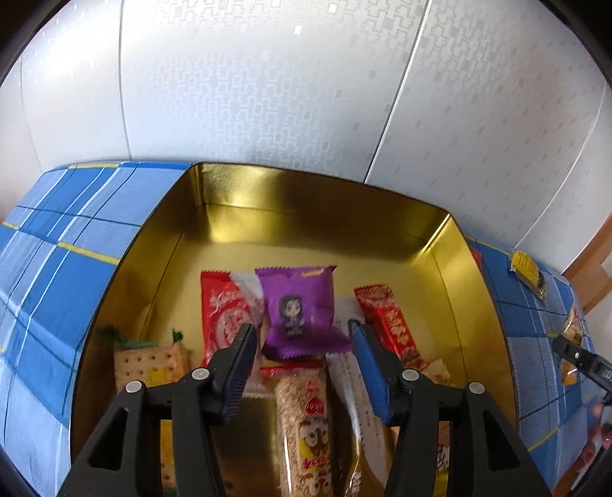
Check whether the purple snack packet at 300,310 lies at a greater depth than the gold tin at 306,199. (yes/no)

No.

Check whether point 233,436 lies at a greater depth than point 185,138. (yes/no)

No.

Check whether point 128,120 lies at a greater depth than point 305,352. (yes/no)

Yes.

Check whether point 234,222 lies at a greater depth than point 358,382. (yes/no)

Yes.

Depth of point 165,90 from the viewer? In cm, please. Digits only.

21.0

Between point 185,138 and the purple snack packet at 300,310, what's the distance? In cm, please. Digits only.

30.8

